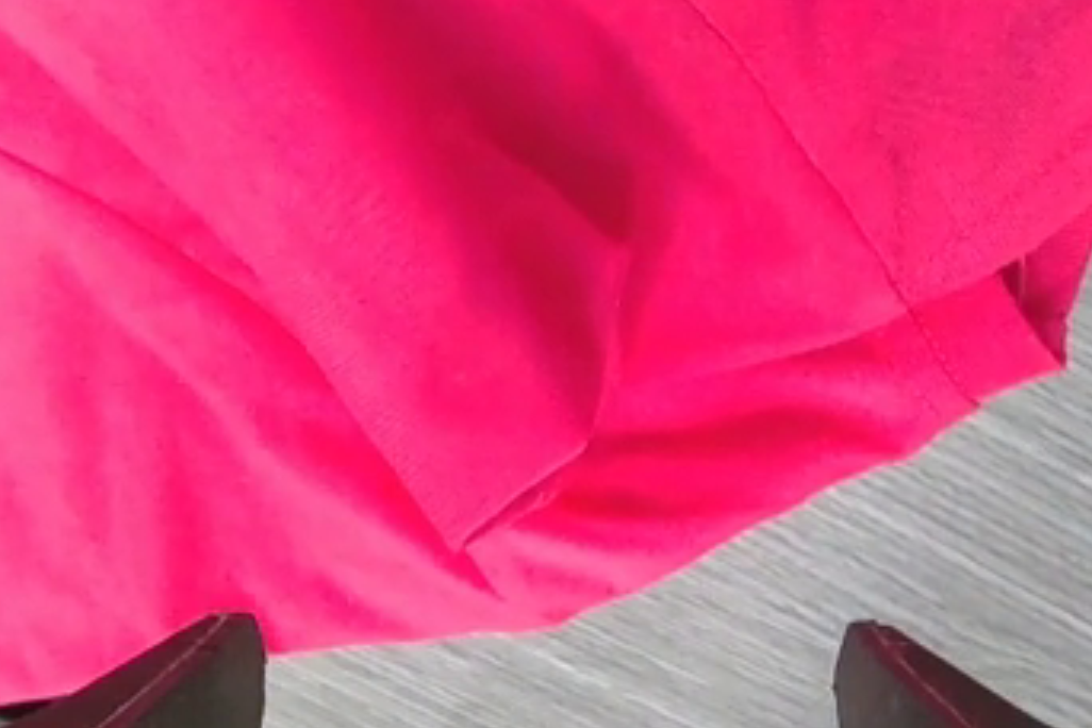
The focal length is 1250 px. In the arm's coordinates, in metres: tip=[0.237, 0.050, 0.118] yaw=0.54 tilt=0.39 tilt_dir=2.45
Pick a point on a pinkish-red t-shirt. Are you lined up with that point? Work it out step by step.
Pinkish-red t-shirt: pixel (352, 186)
Spot straight below the gripper: (598, 432)
Offset right in the image ~ -0.041 m
Offset up in the image ~ 0.035 m
Image right, in the arm's axes = (cos(yaw), sin(yaw)) = (cos(0.54), sin(0.54)) = (0.858, 0.514)
Image up, in the arm's axes = (-sin(yaw), cos(yaw)) = (-0.514, 0.858)
Move = offset right * image right + offset up * image up = -0.041 * (0.858, 0.514) + 0.035 * (-0.514, 0.858) = (-0.053, 0.009) m
New position = tip + move = (0.237, 0.050) + (-0.053, 0.009) = (0.184, 0.059) m
Length of the move = sqrt((-0.053)**2 + 0.009**2) = 0.054 m
Lined up (within 0.02 m)? 0.054 >= 0.02, so no
